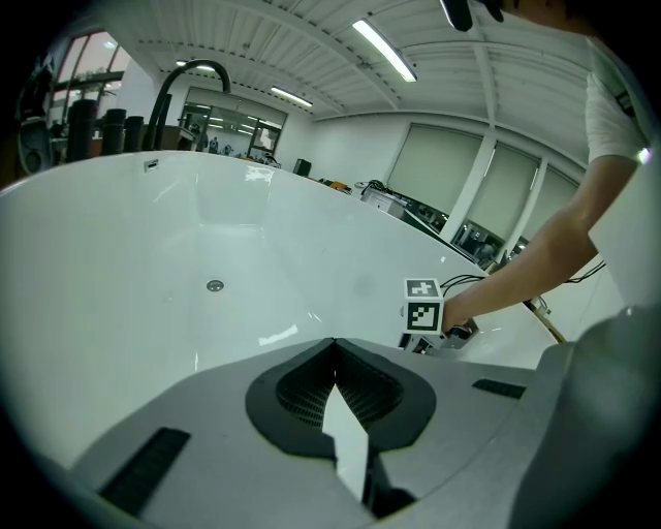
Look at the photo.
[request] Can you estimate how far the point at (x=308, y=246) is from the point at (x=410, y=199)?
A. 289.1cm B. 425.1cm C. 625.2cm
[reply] A
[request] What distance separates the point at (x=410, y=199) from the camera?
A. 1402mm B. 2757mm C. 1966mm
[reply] B
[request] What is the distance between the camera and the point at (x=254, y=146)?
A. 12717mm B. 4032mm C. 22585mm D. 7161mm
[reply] B
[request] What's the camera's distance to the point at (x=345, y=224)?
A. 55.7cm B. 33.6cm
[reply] A
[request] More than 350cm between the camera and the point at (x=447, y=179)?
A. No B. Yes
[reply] A
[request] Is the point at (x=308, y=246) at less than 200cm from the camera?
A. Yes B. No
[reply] A
